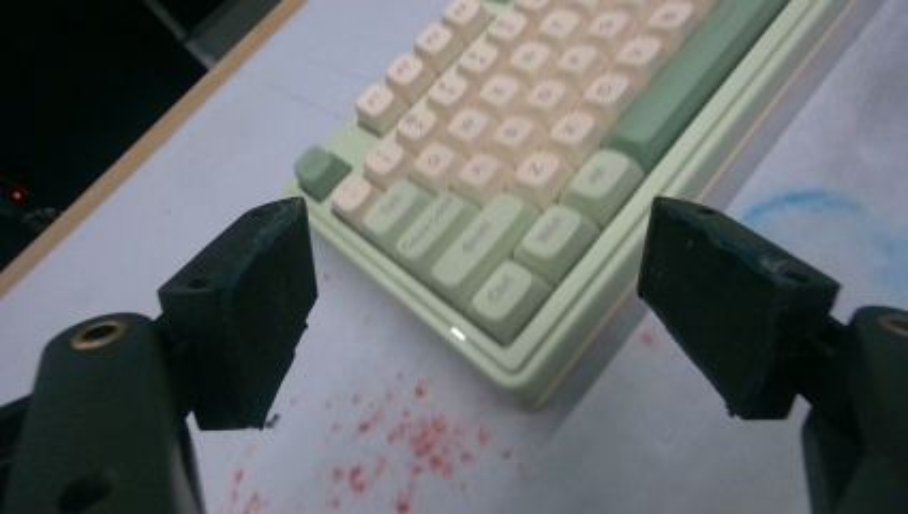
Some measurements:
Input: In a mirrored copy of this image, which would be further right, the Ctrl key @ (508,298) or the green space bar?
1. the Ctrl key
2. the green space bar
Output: 1
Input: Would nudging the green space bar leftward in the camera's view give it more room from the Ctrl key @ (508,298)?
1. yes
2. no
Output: 2
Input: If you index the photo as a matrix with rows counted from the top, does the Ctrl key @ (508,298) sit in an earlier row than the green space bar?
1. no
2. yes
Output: 1
